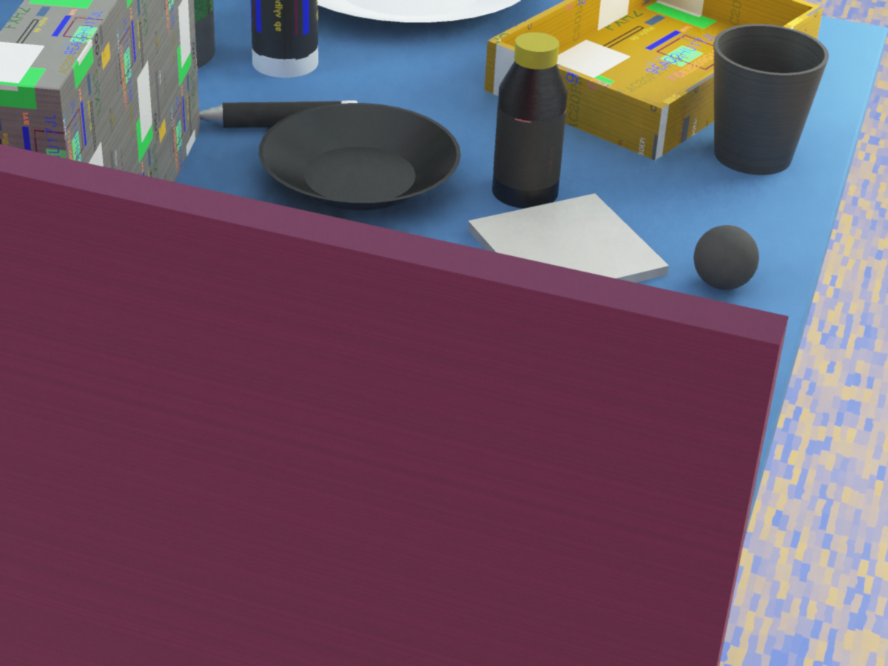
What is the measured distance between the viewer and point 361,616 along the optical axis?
30.27 inches

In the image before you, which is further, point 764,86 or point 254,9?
point 254,9

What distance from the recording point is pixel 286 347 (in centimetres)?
69.3

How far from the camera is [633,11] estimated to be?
1447 millimetres

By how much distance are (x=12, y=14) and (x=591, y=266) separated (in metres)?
0.592

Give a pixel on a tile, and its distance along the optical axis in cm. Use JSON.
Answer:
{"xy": [571, 239], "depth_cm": 113.2}

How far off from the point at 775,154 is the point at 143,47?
46.5 centimetres

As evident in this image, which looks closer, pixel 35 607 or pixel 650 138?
pixel 35 607

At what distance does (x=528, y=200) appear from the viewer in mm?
1173

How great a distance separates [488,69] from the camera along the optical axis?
1.309 meters

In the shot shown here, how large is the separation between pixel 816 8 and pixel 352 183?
446mm

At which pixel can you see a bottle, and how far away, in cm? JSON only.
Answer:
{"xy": [530, 124], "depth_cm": 113.8}

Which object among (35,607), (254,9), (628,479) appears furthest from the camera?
(254,9)

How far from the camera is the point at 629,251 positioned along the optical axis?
1122mm

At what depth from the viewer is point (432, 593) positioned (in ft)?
2.444

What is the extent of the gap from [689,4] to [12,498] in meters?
0.855

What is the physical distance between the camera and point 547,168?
3.811 feet

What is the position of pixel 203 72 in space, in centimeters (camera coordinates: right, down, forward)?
(-19.3, -20.8, 132.6)

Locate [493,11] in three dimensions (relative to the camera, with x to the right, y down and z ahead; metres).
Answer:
(0.041, -0.270, 1.391)
